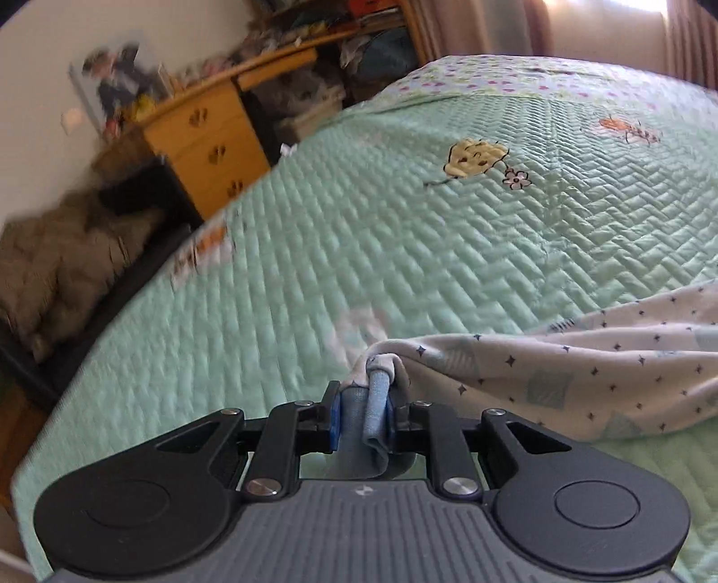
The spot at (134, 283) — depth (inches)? 25.7
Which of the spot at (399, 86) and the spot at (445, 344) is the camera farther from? spot at (399, 86)
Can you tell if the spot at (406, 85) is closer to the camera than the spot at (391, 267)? No.
